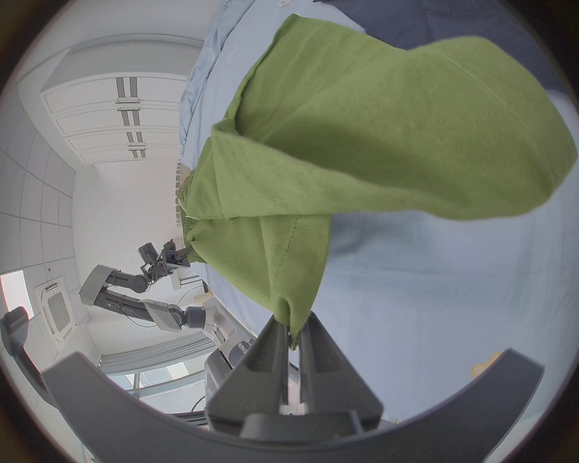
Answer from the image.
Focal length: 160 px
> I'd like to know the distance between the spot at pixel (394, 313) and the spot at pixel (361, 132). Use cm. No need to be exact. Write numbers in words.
twelve centimetres
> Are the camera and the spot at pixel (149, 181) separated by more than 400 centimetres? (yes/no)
no
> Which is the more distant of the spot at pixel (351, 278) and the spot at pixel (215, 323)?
the spot at pixel (215, 323)
